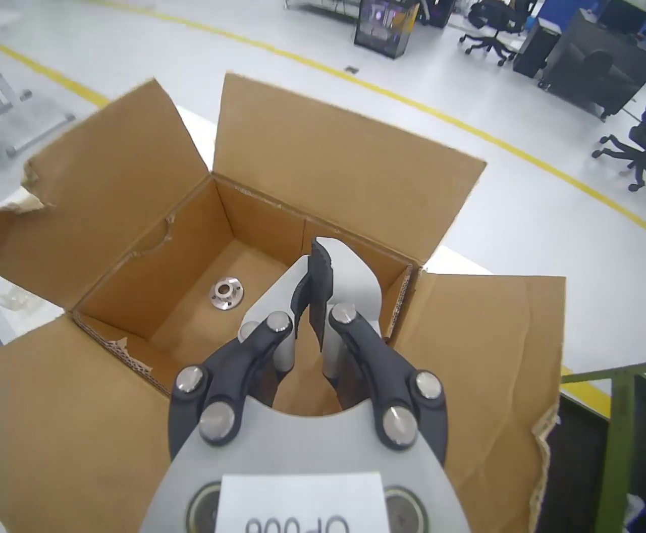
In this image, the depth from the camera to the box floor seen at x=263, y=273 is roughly 0.44 meters.
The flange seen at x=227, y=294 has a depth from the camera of 0.39 meters.
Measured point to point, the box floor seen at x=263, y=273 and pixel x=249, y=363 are 0.37 meters apart.
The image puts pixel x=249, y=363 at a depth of 0.07 meters.
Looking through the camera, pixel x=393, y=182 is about 0.26 meters away.
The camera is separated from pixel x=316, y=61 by 2.14 meters.
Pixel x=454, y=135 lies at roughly 1.72 meters from the camera.
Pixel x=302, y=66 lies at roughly 2.07 meters from the camera.
